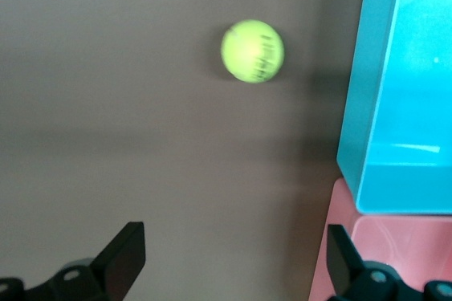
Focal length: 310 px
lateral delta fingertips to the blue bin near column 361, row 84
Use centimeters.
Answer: right by 12.9
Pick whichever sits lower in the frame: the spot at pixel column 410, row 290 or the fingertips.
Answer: the spot at pixel column 410, row 290
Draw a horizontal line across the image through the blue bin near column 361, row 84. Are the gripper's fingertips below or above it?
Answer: below
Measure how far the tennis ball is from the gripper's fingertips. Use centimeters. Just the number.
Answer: 20.0
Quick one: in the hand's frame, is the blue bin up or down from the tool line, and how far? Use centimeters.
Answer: up by 7.5
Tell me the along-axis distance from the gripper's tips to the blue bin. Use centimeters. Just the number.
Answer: 19.6
